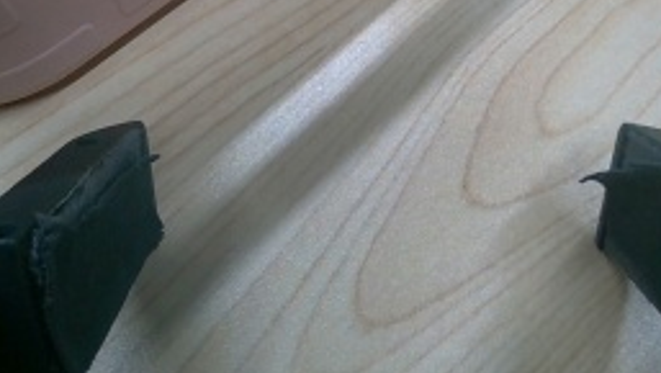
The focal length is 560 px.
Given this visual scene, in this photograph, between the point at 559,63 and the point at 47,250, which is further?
the point at 559,63

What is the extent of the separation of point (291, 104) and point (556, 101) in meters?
0.054

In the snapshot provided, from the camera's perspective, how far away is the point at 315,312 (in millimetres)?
96

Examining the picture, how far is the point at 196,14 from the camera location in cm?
12.1

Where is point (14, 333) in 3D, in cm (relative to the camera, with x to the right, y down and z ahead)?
(-3.5, 1.6, 6.3)

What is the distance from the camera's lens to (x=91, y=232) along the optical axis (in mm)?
72

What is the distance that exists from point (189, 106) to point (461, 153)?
55 mm

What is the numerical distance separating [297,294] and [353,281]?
0.033ft

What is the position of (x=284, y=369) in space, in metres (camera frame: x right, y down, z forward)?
(-0.008, 0.030, 0.093)

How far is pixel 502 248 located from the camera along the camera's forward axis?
10.1 centimetres

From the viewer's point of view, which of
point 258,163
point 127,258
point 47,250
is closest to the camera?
point 47,250

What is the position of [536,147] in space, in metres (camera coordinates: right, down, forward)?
(0.040, -0.008, 0.108)

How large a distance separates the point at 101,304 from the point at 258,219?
0.034m

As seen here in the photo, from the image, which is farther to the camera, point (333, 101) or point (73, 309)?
point (333, 101)

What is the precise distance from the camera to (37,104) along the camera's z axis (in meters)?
0.112

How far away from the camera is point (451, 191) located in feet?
0.343

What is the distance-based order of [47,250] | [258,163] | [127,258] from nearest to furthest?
[47,250] → [127,258] → [258,163]

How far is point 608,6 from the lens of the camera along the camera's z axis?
0.399 ft

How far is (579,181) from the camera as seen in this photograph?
105 millimetres

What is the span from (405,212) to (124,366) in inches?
2.15

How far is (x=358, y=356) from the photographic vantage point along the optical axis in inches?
3.69

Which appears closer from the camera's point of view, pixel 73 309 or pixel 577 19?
pixel 73 309

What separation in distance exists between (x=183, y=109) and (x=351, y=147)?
0.034 metres
